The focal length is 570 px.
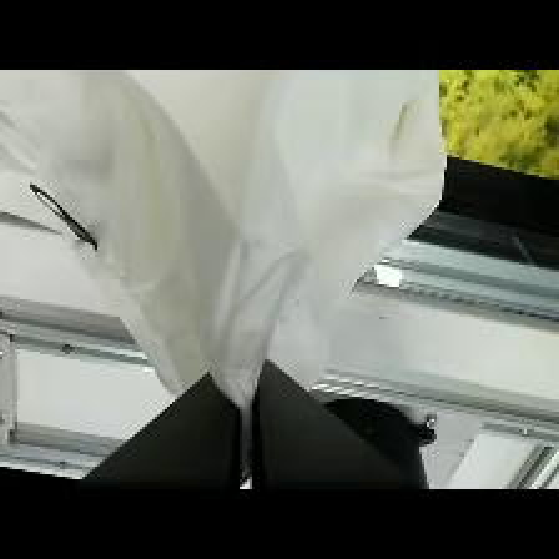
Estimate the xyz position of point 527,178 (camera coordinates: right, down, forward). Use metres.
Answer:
(0.182, -0.084, 0.366)

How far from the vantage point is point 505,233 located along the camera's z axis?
0.39 meters

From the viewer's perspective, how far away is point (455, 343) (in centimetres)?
43.0

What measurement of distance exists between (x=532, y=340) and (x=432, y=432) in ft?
0.34

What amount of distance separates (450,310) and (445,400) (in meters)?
0.08

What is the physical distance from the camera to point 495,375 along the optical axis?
444mm

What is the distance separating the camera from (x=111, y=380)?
1.547ft

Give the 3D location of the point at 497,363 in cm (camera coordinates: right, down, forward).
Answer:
(19.5, 4.0, 43.8)

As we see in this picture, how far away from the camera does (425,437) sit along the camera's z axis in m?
0.46

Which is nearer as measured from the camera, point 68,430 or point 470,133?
point 470,133

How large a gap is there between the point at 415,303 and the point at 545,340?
0.338ft

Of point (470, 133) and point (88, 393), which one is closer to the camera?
point (470, 133)

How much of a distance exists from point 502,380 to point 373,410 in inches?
4.08

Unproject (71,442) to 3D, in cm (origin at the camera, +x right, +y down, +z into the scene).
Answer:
(-15.4, 11.9, 51.5)

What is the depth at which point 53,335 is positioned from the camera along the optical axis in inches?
17.71

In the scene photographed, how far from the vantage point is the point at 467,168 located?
366 millimetres

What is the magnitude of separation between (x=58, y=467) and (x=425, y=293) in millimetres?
359

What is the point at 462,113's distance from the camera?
0.34 m

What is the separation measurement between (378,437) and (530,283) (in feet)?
0.51

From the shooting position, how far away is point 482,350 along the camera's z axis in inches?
17.01
